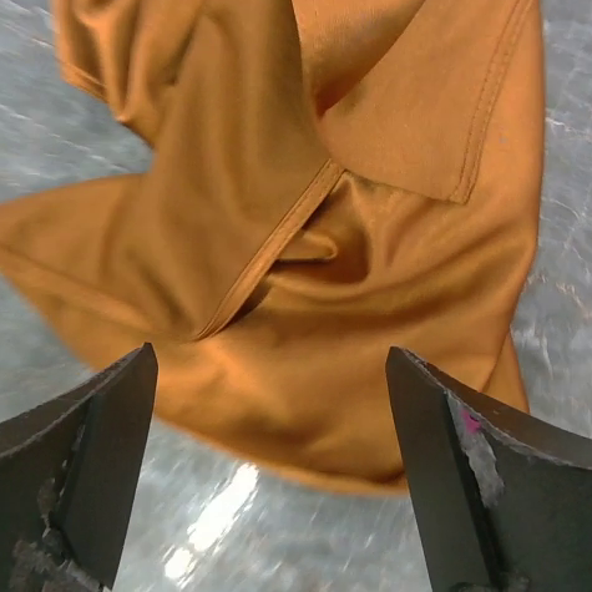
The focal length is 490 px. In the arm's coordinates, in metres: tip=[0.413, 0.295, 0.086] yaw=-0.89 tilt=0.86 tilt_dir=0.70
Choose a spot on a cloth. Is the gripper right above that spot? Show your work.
Cloth: at (333, 208)
Spot straight below the gripper: (274, 344)
Gap right in the image ≈ 0.023 m
Gap up in the image ≈ 0.054 m
Image right, in the arm's axes = (cos(yaw), sin(yaw)) = (cos(-0.89), sin(-0.89)) = (0.629, -0.777)
Image up, in the arm's axes = (-sin(yaw), cos(yaw)) = (0.777, 0.629)
Move = gap right × image right + gap up × image up = 0.023 × (0.629, -0.777) + 0.054 × (0.777, 0.629) = (0.056, 0.016) m
Target = tip + move = (0.413, 0.295) + (0.056, 0.016) = (0.469, 0.311) m
Length of the move = √(0.056² + 0.016²) = 0.058 m
Lined up (within 0.02 m)? 0.058 ≥ 0.02, so no
